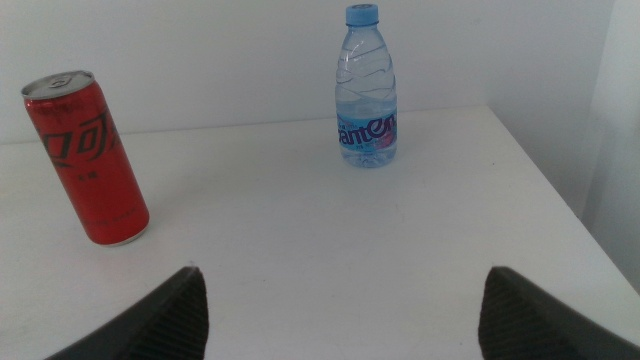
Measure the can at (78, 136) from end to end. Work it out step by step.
Actual span: about 15.3 cm
Edges: (54, 75), (121, 243)
Span in pixels = sqrt((121 - 54)^2 + (243 - 75)^2) = 181 px
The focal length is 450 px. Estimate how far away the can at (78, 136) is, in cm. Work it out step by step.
Distance = focal length * actual span / span in pixels = 450 * 15.3 / 181 = 38.0 cm
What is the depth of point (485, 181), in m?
0.457
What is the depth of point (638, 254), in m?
0.539
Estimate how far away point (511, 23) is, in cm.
56.4
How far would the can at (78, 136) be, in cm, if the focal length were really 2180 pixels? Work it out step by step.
Distance = focal length * actual span / span in pixels = 2180 * 15.3 / 181 = 184.3 cm
